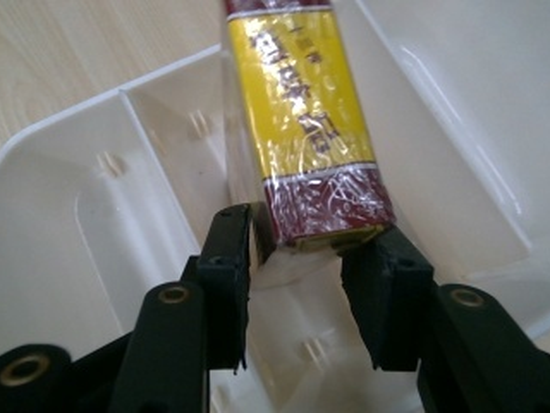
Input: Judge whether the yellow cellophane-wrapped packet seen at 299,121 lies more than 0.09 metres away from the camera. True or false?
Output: False
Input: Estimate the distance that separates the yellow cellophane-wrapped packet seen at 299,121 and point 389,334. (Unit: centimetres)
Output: Approx. 5 centimetres
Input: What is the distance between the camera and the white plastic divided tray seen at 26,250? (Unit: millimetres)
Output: Approx. 146 millimetres
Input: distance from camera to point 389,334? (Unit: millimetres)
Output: Approx. 75 millimetres
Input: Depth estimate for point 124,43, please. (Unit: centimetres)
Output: Approx. 22 centimetres
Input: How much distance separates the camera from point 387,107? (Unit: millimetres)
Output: Approx. 206 millimetres
